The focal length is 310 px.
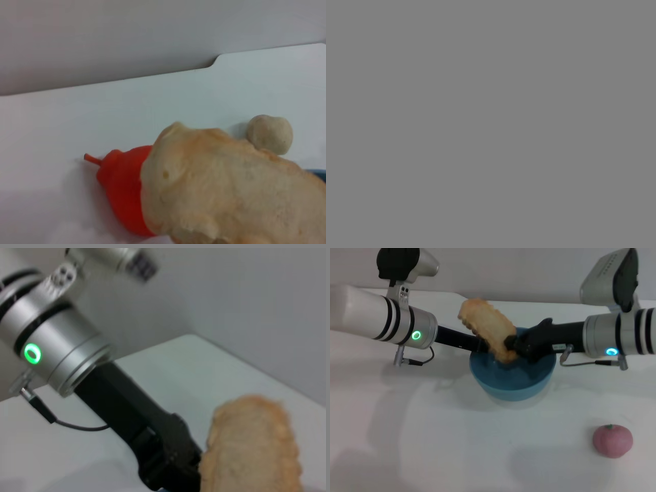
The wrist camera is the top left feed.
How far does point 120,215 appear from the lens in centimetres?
26.5

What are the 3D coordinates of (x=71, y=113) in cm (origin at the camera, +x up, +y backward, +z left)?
(1.0, -33.3, 9.4)

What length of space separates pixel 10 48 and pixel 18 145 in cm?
9.5

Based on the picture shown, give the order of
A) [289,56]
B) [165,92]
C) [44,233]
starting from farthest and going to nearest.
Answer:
[289,56]
[165,92]
[44,233]

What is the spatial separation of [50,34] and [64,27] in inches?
0.61

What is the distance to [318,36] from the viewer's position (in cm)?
66.3

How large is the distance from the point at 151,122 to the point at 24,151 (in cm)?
14.3

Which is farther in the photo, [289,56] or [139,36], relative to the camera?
[289,56]

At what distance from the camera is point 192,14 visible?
0.392 meters

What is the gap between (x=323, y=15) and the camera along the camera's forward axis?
1.924ft

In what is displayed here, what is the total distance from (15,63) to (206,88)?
25.2 cm

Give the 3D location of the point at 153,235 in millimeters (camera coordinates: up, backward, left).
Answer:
(-96, -266, 6)

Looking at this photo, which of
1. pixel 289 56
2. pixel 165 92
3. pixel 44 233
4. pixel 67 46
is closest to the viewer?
pixel 44 233

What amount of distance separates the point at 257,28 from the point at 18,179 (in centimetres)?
41.9

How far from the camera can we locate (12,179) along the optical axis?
0.268 metres

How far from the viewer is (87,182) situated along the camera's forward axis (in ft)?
0.957

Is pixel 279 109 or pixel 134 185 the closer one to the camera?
pixel 134 185

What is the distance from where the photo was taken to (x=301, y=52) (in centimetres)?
65.1

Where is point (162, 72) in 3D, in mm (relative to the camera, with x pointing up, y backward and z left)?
(77, -468, -5)

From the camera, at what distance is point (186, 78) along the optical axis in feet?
1.469

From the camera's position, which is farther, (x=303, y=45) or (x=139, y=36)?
(x=303, y=45)

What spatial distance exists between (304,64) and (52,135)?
52.0 cm

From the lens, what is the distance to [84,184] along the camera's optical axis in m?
0.290
